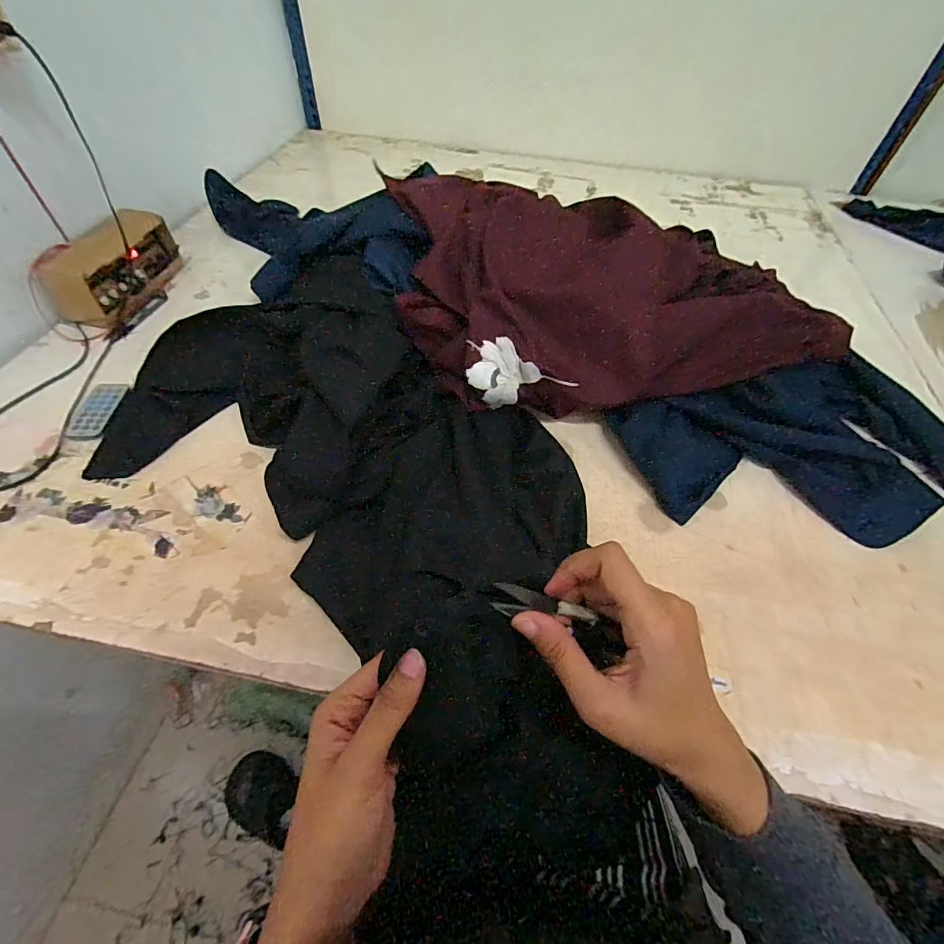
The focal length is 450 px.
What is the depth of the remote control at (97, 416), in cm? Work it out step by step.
Edge pixels: (112, 384), (77, 441)
Physical size across the view ≈ 7.9 cm
Size in pixels = sqrt((112 - 77)^2 + (441 - 384)^2) = 67 px
Depth = focal length * physical size / size in pixels = 450 * 7.9 / 67 = 53.1 cm
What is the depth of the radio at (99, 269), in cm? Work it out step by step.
Edge pixels: (51, 307), (171, 234)
Physical size across the view ≈ 19.9 cm
Size in pixels = sqrt((171 - 51)^2 + (307 - 234)^2) = 140 px
Depth = focal length * physical size / size in pixels = 450 * 19.9 / 140 = 64.0 cm
